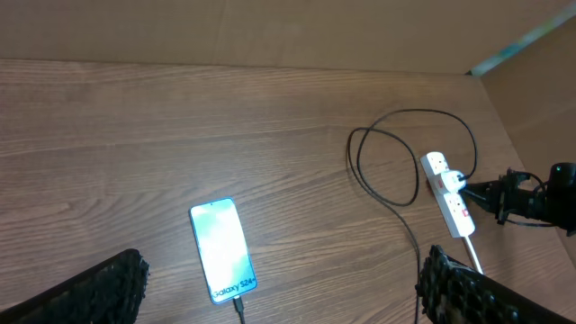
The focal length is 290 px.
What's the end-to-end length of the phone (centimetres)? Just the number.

15.5

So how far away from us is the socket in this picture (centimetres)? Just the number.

70.7

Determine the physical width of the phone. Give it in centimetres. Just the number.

7.6

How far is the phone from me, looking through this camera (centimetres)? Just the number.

48.1

